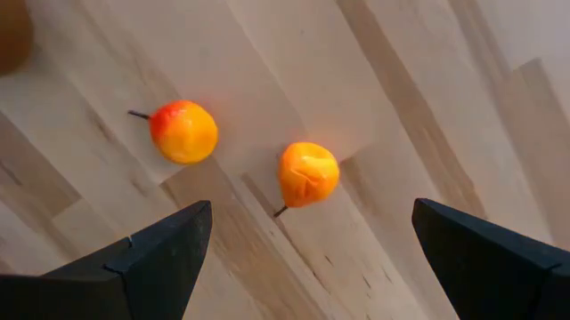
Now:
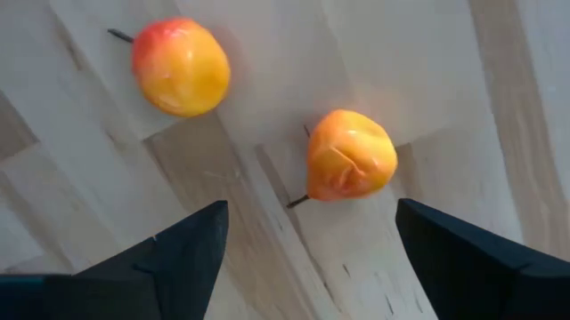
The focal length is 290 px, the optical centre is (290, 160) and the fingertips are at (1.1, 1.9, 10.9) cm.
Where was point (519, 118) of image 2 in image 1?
[423, 129]
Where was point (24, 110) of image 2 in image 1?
[69, 176]
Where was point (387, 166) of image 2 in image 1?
[332, 176]
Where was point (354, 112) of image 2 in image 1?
[307, 142]
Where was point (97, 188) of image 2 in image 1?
[127, 225]
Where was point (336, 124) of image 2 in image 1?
[293, 152]
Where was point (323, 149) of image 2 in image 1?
[287, 171]
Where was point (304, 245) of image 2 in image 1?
[292, 245]
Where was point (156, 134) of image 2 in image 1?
[169, 178]
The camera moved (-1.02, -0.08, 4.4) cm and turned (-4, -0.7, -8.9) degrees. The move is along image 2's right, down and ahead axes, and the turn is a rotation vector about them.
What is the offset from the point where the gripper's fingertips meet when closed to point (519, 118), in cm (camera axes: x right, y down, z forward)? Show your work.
Match in image 1: (423, 129)
Lens distortion: small
Corrected for the turn = (423, 129) rotated by (4, 0.7, 8.9) degrees = (433, 130)
Parallax in x = 433 - 519 = -86 px
Pixels from centre = 433 - 290 = 143 px
Depth = (focal length * move right - pixels from centre * move ahead) / parallax = (290 * (-1.02) - 143 * 4.4) / (-86) = (-295.8 - 629.2) / (-86) = -925 / (-86) = 10.8 cm
Right of the camera ≈ 8.7 cm
Down from the camera ≈ -1.6 cm
Offset = (right, down, depth) - fingertips = (8.7, -1.6, 10.8) - (1.1, 1.9, 10.9) = (7.6, -3.5, -0.1) cm
Would the fingertips close on that exact spot? no
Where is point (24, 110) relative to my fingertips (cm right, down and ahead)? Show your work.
Match in image 1: (69, 176)
Lens distortion: small
Corrected for the turn = (69, 176) rotated by (4, 0.7, 8.9) degrees = (76, 122)
Parallax in x = 76 - 24 = 52 px
Pixels from centre = 76 - 290 = -214 px
Depth = (focal length * move right - pixels from centre * move ahead) / parallax = (290 * (-1.02) - (-214) * 4.4) / 52 = (-295.8 - (-941.6)) / 52 = 645.8 / 52 = 12.4 cm
Right of the camera = (x - centre x) * depth / focal length = (24 - 290) * 12.4 / 290 = -11.4 cm
Down from the camera = (y - centre y) * depth / focal length = (110 - 160) * 12.4 / 290 = -2.1 cm
Offset = (right, down, depth) - fingertips = (-11.4, -2.1, 12.4) - (1.1, 1.9, 10.9) = (-12.5, -4.0, 1.5) cm
Would the fingertips close on that exact spot? no
